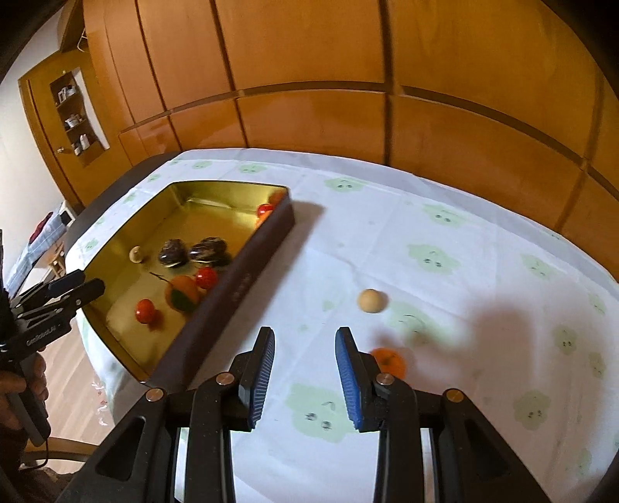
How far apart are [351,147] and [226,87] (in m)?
0.364

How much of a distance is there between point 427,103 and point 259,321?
16.49 inches

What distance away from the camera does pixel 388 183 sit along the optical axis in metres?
0.368

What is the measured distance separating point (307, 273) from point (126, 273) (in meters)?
0.303

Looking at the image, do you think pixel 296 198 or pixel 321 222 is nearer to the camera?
pixel 321 222

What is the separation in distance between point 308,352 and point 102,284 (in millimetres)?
219

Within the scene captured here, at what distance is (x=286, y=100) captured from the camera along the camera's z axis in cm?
41.9

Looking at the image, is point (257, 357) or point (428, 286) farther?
point (428, 286)

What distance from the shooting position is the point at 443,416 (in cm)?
5.7

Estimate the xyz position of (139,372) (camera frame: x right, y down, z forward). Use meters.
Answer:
(-0.167, 0.103, 0.181)

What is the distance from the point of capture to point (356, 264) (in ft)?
0.894

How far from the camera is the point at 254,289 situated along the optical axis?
264mm

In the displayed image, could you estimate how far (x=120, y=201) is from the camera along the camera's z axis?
1.770 feet

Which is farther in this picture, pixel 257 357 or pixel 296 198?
pixel 296 198

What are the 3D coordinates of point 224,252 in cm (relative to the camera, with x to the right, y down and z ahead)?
(-10.7, -2.4, 30.6)

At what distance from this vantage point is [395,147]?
38.6cm

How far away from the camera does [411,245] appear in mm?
282

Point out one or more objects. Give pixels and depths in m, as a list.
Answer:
- small orange [389,362]: 0.168 m
- beige ball [371,300]: 0.223 m
- gold tray [240,286]: 0.242 m
- red tomato [145,310]: 0.236 m
- leaf [182,294]: 0.229 m
